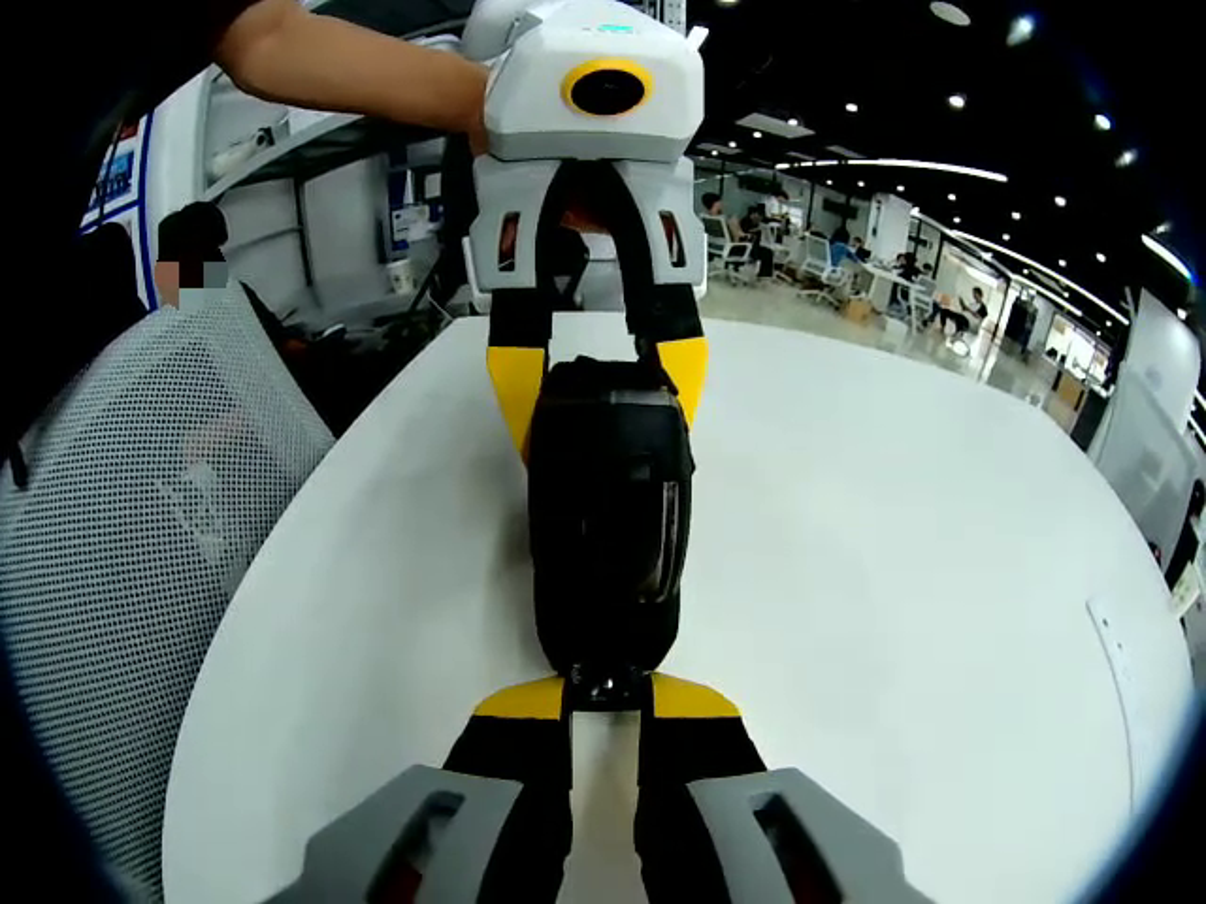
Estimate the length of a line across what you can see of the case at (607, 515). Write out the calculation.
Actual span ≈ 4.4 cm
Endpoints: (530, 515), (690, 515)
Span in the image = 690 - 530 = 160 px
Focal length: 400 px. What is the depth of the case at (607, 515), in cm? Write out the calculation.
Distance from the camera = focal length · actual span / span in the image = 400 · 4.4 / 160 = 11.0 cm
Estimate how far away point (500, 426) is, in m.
0.257
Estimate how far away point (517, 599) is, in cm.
15.6
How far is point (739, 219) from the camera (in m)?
4.142
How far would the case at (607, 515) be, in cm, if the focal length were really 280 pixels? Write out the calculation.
Distance from the camera = focal length · actual span / span in the image = 280 · 4.4 / 160 = 7.7 cm
